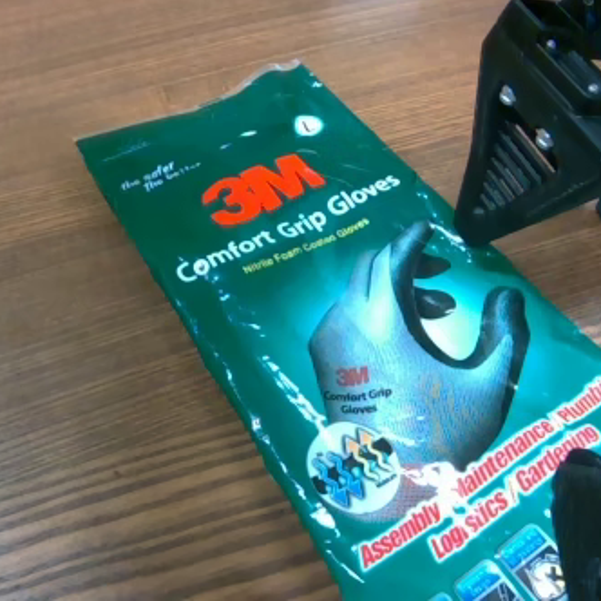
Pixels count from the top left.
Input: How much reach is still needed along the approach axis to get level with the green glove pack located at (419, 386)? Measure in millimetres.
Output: 105 millimetres
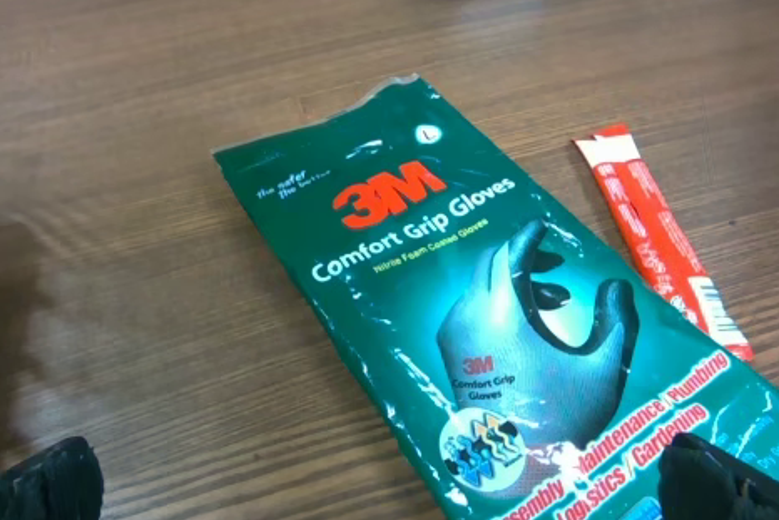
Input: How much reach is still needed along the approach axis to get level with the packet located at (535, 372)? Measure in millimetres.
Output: 107 millimetres
